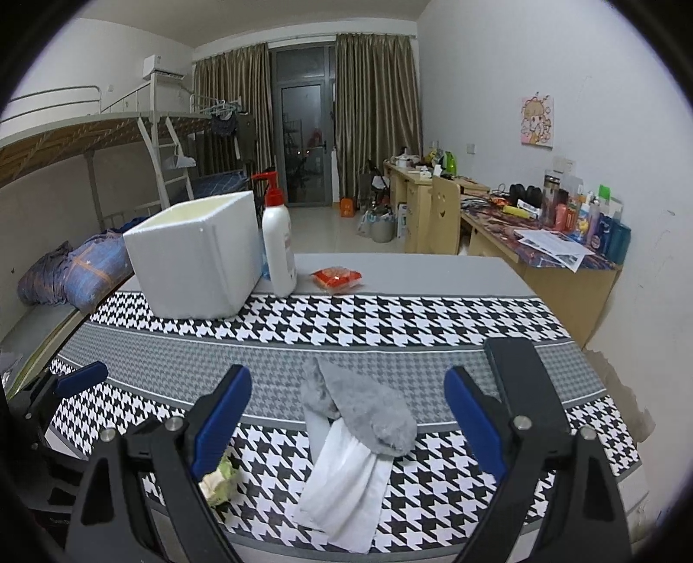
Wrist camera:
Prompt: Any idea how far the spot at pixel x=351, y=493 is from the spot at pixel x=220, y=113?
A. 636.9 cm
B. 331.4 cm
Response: B.

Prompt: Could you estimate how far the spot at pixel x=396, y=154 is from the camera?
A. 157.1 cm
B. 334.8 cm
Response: B.

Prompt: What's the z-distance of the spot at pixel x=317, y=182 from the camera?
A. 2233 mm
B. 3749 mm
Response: B.

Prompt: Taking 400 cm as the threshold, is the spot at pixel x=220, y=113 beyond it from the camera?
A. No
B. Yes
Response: A.

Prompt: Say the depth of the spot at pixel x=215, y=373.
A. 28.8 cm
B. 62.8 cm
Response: A.

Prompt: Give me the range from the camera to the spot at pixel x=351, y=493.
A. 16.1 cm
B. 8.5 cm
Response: A.

